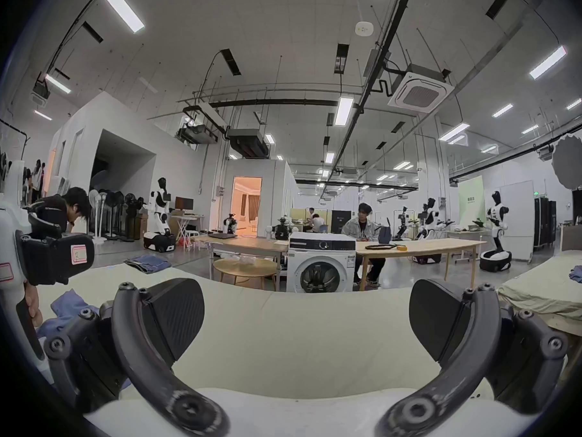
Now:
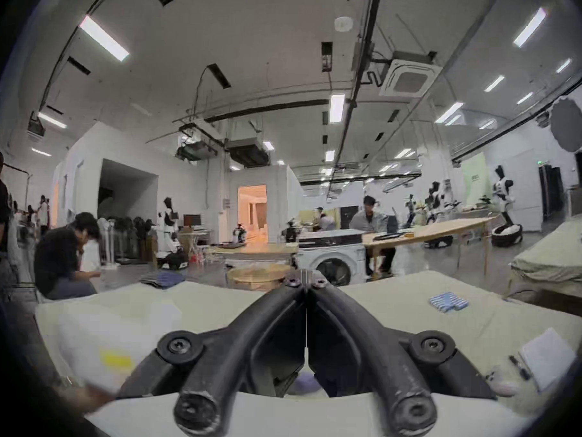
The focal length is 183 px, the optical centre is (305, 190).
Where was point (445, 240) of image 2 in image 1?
[434, 257]
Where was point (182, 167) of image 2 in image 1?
[180, 149]
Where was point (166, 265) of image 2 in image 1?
[152, 246]
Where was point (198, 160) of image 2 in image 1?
[197, 144]
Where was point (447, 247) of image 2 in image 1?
[434, 264]
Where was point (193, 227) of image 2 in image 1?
[184, 211]
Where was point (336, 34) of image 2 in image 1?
[354, 38]
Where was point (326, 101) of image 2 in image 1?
[334, 103]
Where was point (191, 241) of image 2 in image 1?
[181, 225]
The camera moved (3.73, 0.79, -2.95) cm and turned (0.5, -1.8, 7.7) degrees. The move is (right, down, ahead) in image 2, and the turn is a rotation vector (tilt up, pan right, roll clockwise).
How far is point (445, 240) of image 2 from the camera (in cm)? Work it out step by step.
In image 1: (434, 257)
Lens distortion: too large to triangulate
Estimated depth ≈ 332.8 cm
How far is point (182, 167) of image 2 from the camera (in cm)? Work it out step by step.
In image 1: (180, 149)
Lens distortion: too large to triangulate
Estimated depth ≈ 519.5 cm
